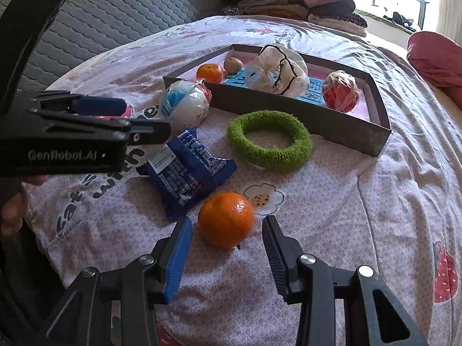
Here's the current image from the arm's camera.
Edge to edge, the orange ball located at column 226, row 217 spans 3.6 cm.
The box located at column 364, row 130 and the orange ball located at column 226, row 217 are 16.9 cm apart.
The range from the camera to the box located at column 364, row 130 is 17.4 cm.
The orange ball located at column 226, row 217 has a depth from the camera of 12.1 cm.
